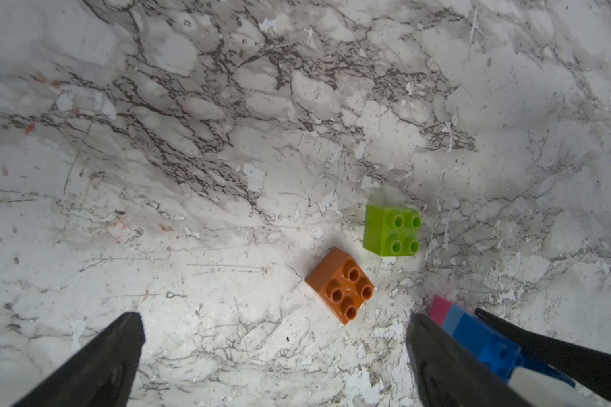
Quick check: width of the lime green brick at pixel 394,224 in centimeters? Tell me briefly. 3.7 centimetres, roughly.
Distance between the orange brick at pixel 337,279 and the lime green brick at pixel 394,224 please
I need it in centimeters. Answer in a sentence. It comes to 5.2 centimetres.
